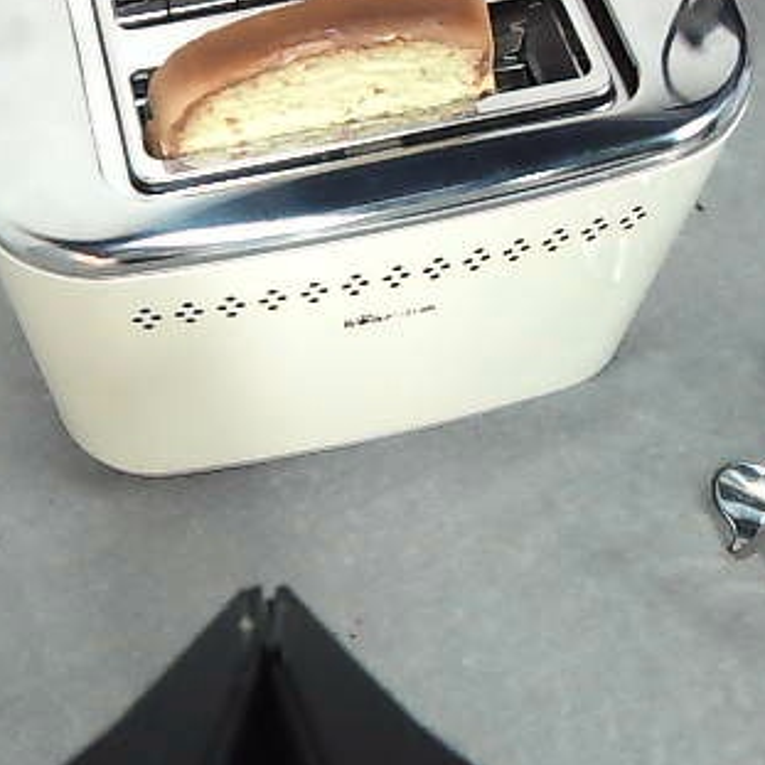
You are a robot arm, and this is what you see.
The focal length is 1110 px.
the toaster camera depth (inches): 13
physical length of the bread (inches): 4
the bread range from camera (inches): 12
